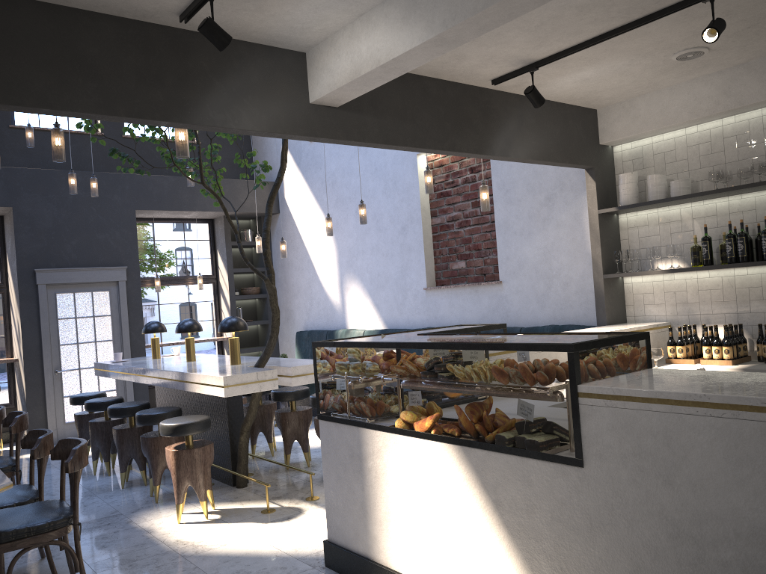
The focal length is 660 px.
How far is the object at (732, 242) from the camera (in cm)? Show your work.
Edges: (730, 222), (731, 263)
Real span ≈ 30.8 cm
Span in the image = √((731 − 730)² + (263 − 222)²) = 41 px
Depth = focal length × real span ÷ span in the image = 660 × 30.8 ÷ 41 = 495.8 cm
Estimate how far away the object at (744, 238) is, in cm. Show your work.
Edges: (742, 219), (746, 262)
Real span ≈ 31.2 cm
Span in the image = √((746 − 742)² + (262 − 219)²) = 43 px
Depth = focal length × real span ÷ span in the image = 660 × 31.2 ÷ 43 = 478.9 cm
